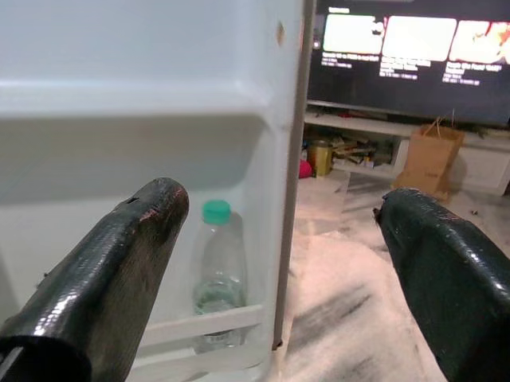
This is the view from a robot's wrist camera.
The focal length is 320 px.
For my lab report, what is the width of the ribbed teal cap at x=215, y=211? That'd be about 3.0 cm.
